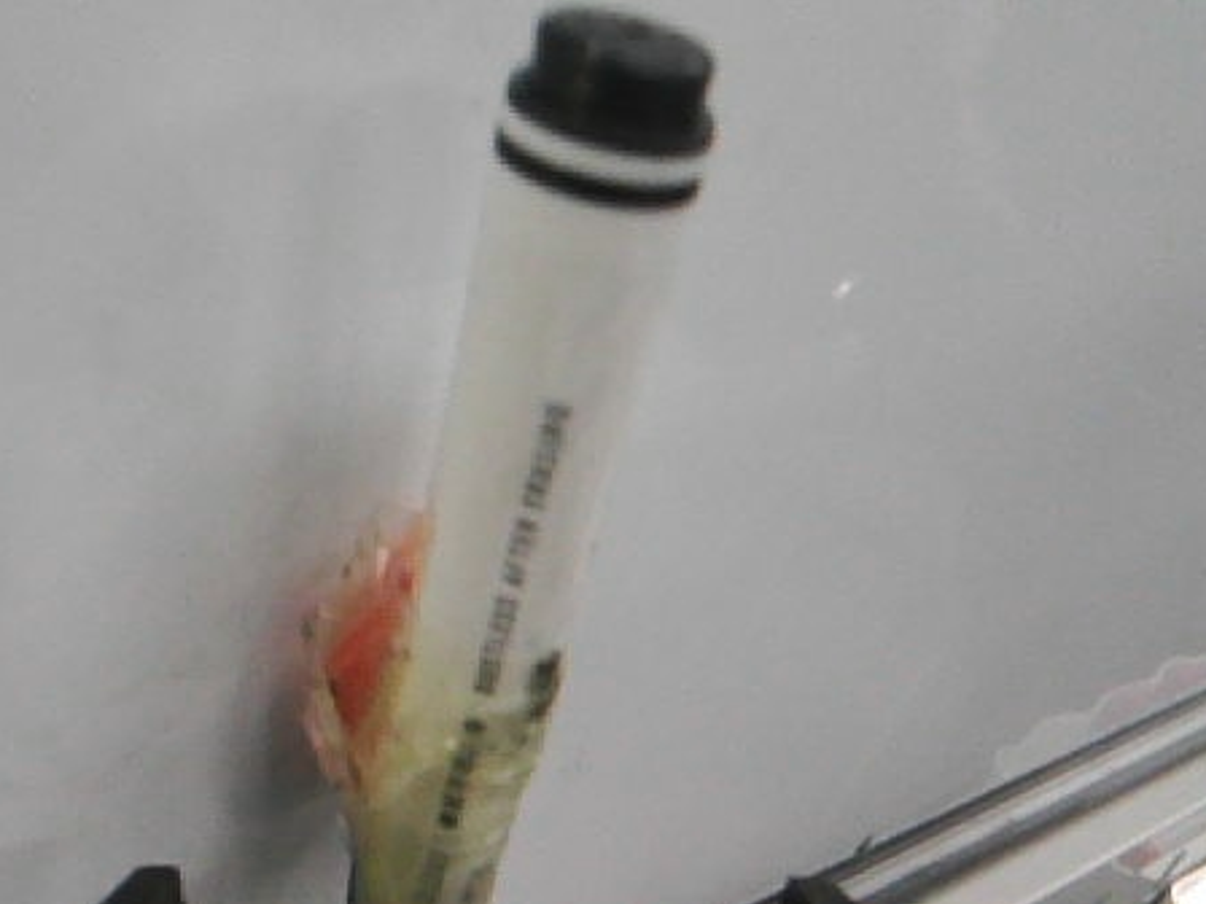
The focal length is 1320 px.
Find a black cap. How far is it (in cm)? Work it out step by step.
Pixel: (615, 79)
Edge pixels: (532, 59), (704, 102)
Size in the image = √((704 − 532)² + (102 − 59)²) = 177 px
True size ≈ 1.3 cm
Depth = focal length × true size / size in the image = 1320 × 1.3 / 177 = 9.7 cm
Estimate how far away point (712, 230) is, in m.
0.140
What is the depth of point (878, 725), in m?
0.236
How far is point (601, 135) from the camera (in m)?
0.093
